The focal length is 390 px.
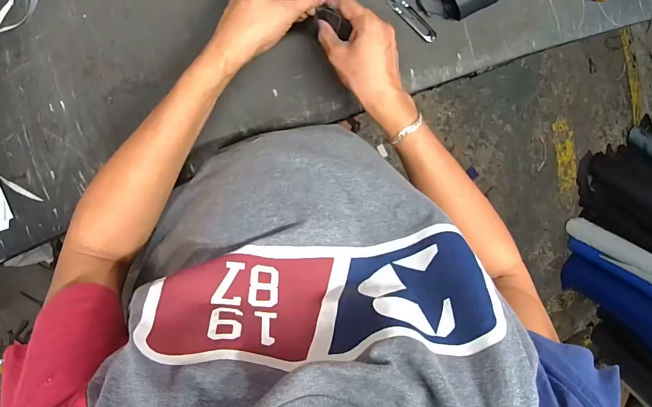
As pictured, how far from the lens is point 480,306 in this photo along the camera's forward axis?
0.774 ft

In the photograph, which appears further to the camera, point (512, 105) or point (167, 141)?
point (512, 105)

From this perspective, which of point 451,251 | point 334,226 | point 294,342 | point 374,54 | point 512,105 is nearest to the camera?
point 294,342

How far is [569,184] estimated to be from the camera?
5.666ft

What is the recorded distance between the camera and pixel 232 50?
0.333 metres

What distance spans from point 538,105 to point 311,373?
5.765ft

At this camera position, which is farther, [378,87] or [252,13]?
[378,87]

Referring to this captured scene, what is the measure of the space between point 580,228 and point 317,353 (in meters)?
2.011

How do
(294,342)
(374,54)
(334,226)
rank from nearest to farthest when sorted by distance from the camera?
(294,342)
(334,226)
(374,54)

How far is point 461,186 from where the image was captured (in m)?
0.397

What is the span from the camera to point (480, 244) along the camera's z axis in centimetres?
37.9

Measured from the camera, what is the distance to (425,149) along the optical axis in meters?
0.398

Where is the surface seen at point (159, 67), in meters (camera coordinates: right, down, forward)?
(-0.212, -0.175, 0.451)

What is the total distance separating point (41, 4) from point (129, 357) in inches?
19.91

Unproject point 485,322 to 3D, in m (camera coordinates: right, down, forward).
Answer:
(0.101, 0.075, 0.225)

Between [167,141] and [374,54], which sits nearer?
[167,141]

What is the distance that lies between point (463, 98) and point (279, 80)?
1186 millimetres

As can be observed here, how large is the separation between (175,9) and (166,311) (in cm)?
38.4

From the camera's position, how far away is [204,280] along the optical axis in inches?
10.32

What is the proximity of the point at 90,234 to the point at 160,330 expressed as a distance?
0.147 metres

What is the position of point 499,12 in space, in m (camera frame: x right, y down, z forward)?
(0.272, -0.286, 0.507)

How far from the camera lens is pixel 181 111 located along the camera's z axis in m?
0.331

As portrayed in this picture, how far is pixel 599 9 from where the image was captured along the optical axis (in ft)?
1.770
